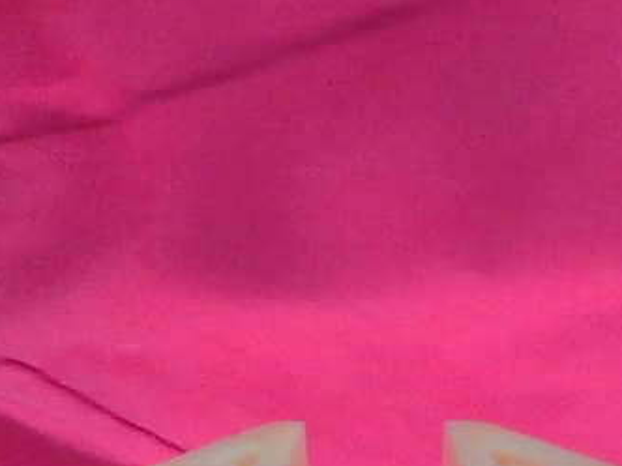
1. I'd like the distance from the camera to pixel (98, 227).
The camera is 127 millimeters from pixel (98, 227).
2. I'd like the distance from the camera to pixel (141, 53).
The camera is 114 millimeters from pixel (141, 53).
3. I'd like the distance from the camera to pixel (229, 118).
The camera is 118 millimeters from pixel (229, 118).
